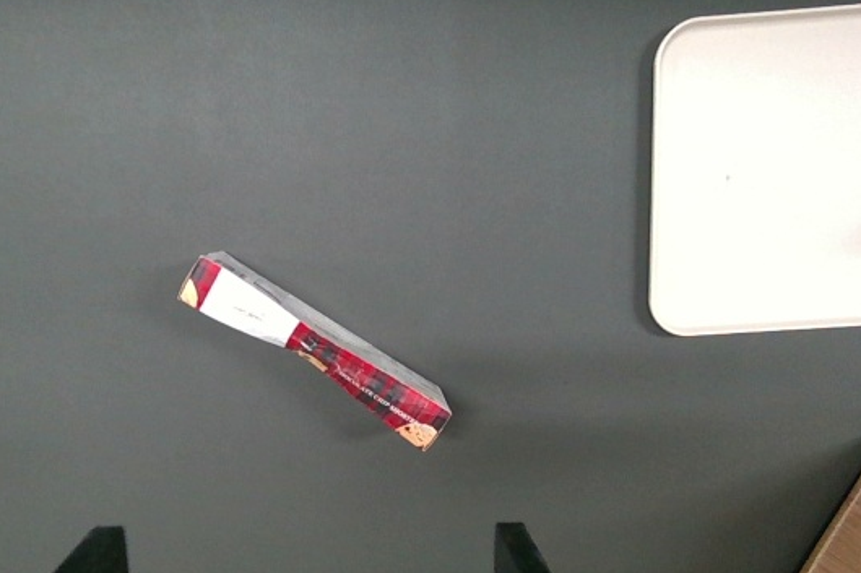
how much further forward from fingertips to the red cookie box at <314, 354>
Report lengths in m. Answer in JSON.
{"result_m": 0.331}
